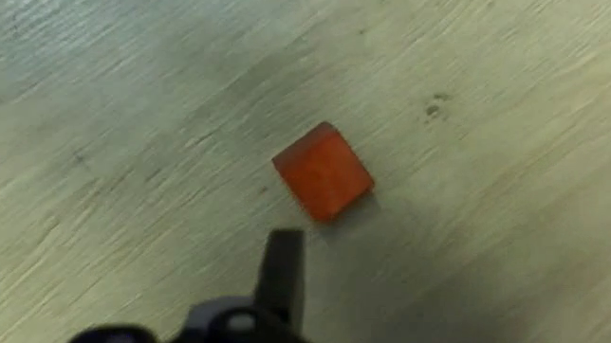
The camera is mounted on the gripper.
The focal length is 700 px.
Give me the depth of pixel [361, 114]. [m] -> I'd estimate 0.407 metres.
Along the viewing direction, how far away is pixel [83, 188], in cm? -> Close to 39.1 centimetres.
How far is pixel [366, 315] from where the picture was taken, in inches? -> Maybe 16.6 inches.
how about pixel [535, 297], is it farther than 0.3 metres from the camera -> yep
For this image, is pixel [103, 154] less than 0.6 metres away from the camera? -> yep
